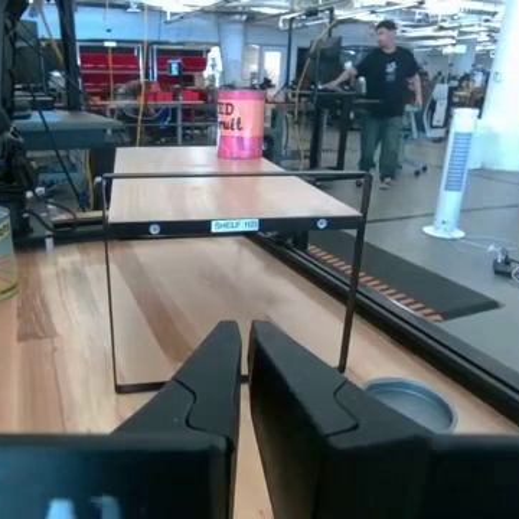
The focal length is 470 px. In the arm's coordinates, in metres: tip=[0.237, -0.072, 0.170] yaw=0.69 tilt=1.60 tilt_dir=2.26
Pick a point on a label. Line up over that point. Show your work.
Label: pixel (221, 225)
Spot straight below the gripper: below the image
Offset right in the image ≈ 0.003 m
Offset up in the image ≈ 0.243 m
Image right, in the arm's axes = (cos(yaw), sin(yaw)) = (cos(0.69), sin(0.69)) = (0.771, 0.637)
Image up, in the arm's axes = (-sin(yaw), cos(yaw)) = (-0.637, 0.771)
Move = offset right × image right + offset up × image up = 0.003 × (0.771, 0.637) + 0.243 × (-0.637, 0.771) = (-0.152, 0.189) m
Goal = tip + move = (0.237, -0.072) + (-0.152, 0.189) = (0.085, 0.117) m
Length of the move = √((-0.152)² + 0.189²) = 0.243 m
Lined up before moving (within 0.02 m)? 0.243 ≥ 0.02, so no
